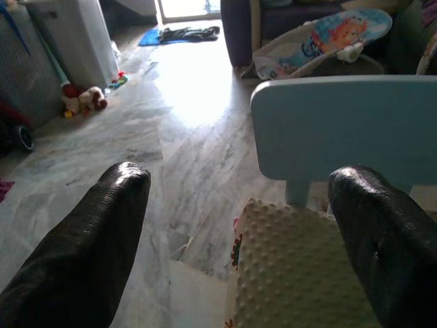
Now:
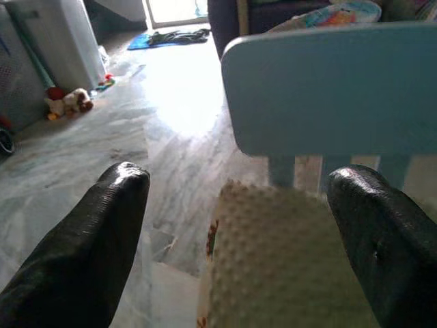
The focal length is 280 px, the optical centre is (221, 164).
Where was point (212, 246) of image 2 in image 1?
[236, 257]
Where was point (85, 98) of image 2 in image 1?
[99, 97]
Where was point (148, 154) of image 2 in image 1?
[163, 155]
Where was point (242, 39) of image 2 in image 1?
[269, 84]
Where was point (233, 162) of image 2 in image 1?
[243, 167]
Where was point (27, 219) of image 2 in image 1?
[51, 215]
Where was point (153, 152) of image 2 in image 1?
[167, 153]
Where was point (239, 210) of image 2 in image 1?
[261, 227]
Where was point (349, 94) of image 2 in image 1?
[362, 133]
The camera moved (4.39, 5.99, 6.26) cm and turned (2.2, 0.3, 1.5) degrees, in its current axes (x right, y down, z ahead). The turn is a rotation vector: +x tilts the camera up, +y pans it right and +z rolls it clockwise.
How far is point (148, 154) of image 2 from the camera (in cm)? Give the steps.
In image 1: (163, 155)
Lens distortion: small
Without the rotation = (163, 155) rotated by (-2.2, -0.3, -1.5) degrees = (161, 167)
Shift in x = 161 - 148 = 13 px
Pixels from centre = 161 - 221 = -60 px
Depth = (focal length * move right - pixels from centre * move ahead) / shift = (280 * 4.39 - (-60) * 6.26) / 13 = (1229.2 - (-375.6)) / 13 = 1604.8 / 13 = 123.4 cm
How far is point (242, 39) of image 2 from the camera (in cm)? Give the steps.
In image 1: (269, 84)
Lens distortion: small
Without the rotation = (269, 84) rotated by (-2.2, -0.3, -1.5) degrees = (265, 94)
Shift in y = 94 - 39 = 55 px
Pixels from centre = 94 - 164 = -70 px
Depth = (focal length * move down - pixels from centre * move ahead) / shift = (280 * 5.99 - (-70) * 6.26) / 55 = (1677.2 - (-438.2)) / 55 = 2115.4 / 55 = 38.5 cm
